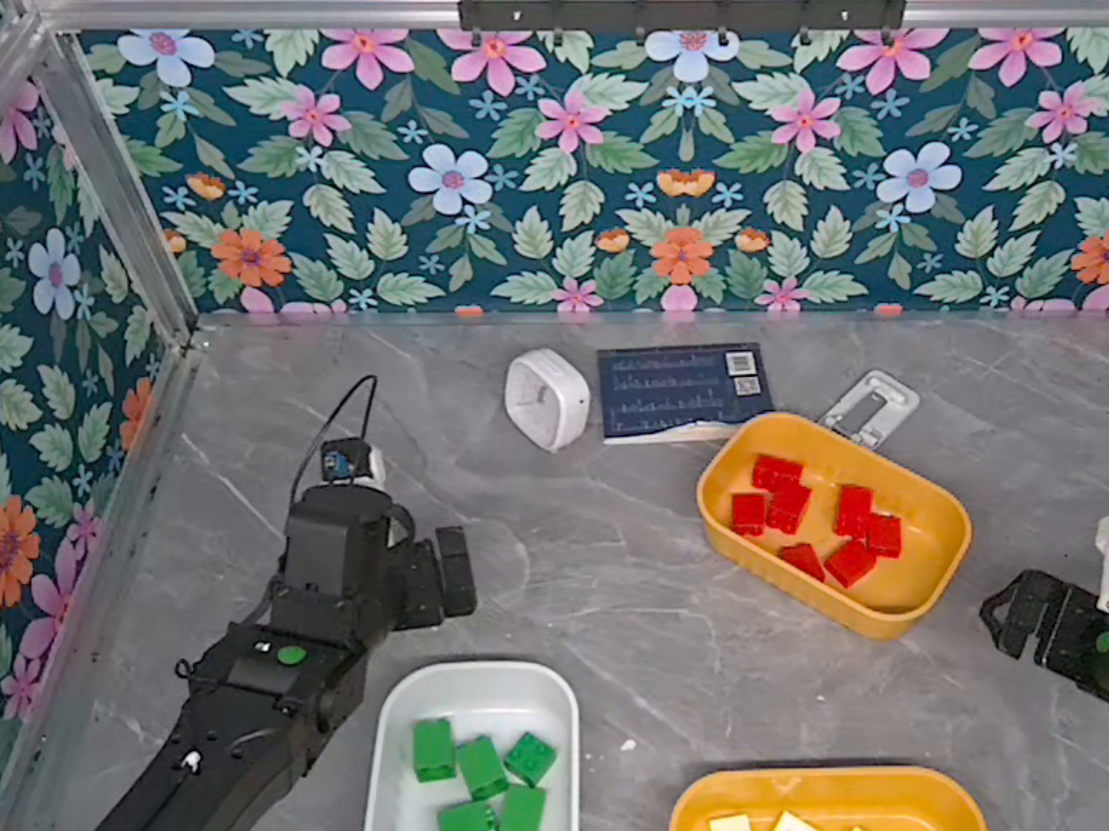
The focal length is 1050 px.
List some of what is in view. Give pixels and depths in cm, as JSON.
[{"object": "red lego brick", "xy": [781, 480], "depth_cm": 105.2}, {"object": "red lego brick", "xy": [853, 504], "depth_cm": 103.5}, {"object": "dark blue book", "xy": [646, 394], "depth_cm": 113.9}]
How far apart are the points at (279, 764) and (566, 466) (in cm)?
55.9
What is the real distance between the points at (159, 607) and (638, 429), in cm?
49.9
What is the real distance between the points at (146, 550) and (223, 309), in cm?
33.6
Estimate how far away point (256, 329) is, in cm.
123.3
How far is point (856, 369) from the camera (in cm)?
117.3
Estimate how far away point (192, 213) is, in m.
1.144
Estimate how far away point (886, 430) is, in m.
1.104
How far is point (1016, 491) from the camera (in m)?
1.071
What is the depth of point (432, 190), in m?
1.128
